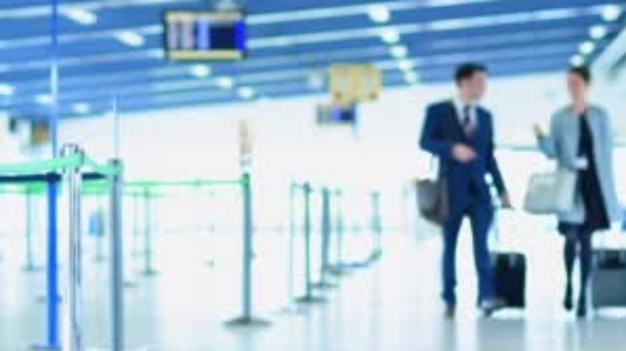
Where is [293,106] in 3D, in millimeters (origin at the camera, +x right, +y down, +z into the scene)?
(-556, -1931, 46210)

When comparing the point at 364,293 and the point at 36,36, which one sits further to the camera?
the point at 36,36

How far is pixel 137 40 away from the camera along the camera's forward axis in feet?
103

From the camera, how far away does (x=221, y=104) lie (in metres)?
46.2

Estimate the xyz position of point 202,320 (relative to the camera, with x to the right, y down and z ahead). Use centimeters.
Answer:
(-69, 91, 1044)

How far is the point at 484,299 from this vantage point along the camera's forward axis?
10609 mm

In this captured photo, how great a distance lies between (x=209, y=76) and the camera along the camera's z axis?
39115 millimetres

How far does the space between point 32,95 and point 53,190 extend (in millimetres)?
31552

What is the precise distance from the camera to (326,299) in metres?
12.6

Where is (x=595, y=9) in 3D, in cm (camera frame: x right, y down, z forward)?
(556, -327, 3266)

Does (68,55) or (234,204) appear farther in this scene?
(234,204)

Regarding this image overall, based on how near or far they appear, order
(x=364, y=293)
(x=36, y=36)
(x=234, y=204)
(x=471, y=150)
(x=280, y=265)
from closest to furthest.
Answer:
(x=471, y=150) → (x=364, y=293) → (x=280, y=265) → (x=36, y=36) → (x=234, y=204)

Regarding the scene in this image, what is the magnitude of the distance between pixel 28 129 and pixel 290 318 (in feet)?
122

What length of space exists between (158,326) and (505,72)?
113ft

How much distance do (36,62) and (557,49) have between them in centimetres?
1382

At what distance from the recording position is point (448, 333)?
30.5ft

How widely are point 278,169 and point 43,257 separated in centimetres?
2053

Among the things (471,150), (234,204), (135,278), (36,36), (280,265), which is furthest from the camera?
(234,204)

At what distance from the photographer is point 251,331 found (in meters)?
9.56

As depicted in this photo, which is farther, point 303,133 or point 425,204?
point 303,133

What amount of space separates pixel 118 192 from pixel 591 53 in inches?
1409

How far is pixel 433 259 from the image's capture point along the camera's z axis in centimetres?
2250

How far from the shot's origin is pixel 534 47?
38.5m
